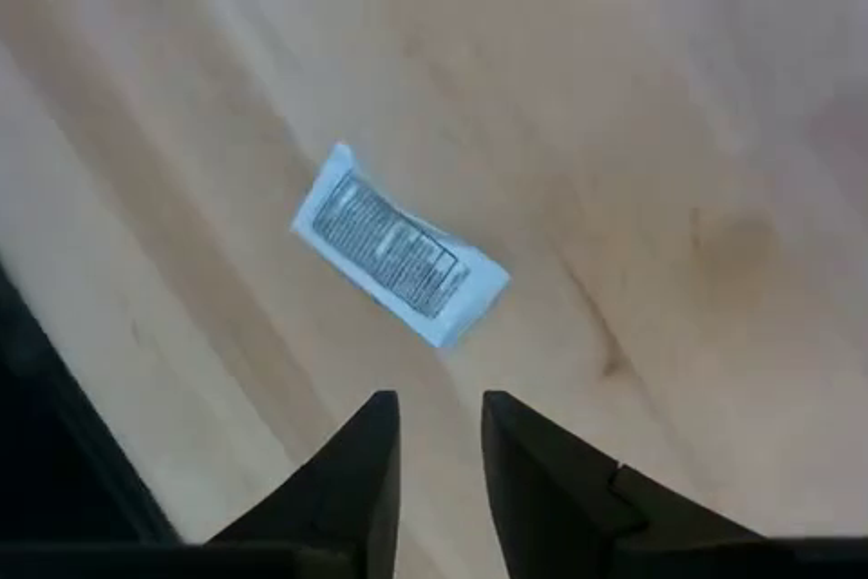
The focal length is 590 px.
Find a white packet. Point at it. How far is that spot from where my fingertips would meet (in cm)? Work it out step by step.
Where the fingertips would meet: at (454, 425), depth ≈ 10.9 cm
White packet: at (422, 272), depth ≈ 16.8 cm
Ahead = object depth - fingertip depth = 16.8 - 10.9 = 5.9 cm
Right of the fingertips ≈ -0.3 cm
Down from the fingertips ≈ -3.3 cm
Total distance = sqrt(ahead^2 + right^2 + down^2) = sqrt(5.9^2 + (-0.3)^2 + (-3.3)^2) = 6.8 cm
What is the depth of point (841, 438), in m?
0.146
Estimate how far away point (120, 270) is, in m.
0.216
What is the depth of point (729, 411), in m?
0.154
